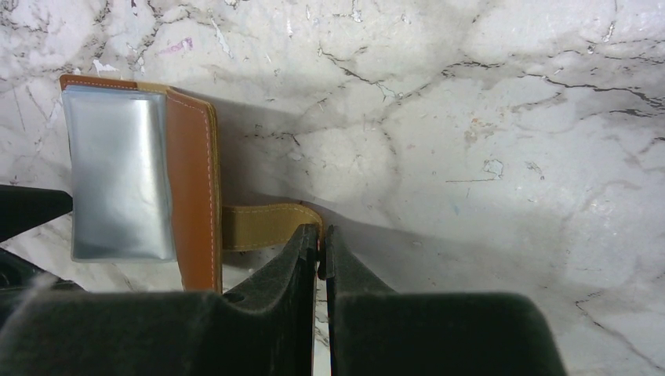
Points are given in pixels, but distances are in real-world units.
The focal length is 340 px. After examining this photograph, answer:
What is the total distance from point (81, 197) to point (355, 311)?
0.679 feet

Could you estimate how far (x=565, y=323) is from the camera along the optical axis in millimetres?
129

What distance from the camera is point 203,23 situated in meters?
0.156

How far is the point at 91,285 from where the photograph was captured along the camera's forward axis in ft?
0.862

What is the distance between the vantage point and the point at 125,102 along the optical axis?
169mm

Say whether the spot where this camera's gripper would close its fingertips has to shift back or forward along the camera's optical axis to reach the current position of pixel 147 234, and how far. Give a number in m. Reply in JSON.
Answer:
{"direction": "forward", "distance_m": 0.037}

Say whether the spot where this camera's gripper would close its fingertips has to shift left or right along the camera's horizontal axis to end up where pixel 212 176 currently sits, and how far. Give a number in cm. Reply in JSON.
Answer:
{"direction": "left", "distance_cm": 3.9}

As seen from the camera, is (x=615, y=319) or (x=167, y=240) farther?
(x=167, y=240)

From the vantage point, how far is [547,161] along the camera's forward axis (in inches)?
4.59

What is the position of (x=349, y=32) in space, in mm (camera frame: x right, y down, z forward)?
(6, -61, 131)

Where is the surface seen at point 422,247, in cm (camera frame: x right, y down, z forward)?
(3.7, 2.4, 14.4)

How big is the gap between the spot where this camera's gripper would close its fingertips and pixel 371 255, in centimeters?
2.5

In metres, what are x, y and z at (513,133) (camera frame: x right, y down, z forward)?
(0.063, -0.020, 0.118)

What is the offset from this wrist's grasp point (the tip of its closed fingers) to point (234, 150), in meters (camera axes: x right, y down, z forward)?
(-0.044, -0.039, 0.020)

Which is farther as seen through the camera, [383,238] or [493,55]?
[383,238]

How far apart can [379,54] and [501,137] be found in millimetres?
54

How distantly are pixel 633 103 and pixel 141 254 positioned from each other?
0.227 meters

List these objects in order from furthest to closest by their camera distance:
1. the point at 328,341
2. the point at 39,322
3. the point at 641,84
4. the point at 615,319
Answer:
the point at 328,341 → the point at 615,319 → the point at 641,84 → the point at 39,322

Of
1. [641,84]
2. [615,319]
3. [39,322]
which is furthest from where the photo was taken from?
[615,319]

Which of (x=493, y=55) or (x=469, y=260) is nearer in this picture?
(x=493, y=55)

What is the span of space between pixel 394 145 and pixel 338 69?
0.038 metres

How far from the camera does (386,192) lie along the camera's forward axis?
0.143m

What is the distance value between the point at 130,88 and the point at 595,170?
0.694ft

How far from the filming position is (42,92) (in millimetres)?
219

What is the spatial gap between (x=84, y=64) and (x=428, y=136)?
20.0cm

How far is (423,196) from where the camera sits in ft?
0.451

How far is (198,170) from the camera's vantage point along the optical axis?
0.130 meters
